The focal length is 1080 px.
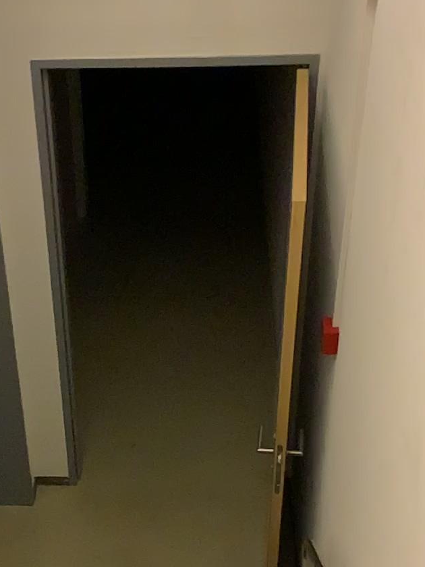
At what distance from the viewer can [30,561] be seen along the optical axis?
4518 mm

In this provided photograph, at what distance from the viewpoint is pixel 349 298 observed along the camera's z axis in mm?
3095

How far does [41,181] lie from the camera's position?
408 centimetres

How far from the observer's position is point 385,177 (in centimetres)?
254

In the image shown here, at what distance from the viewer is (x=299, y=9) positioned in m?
3.68

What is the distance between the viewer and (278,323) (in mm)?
3651

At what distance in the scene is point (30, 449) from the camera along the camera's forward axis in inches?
181
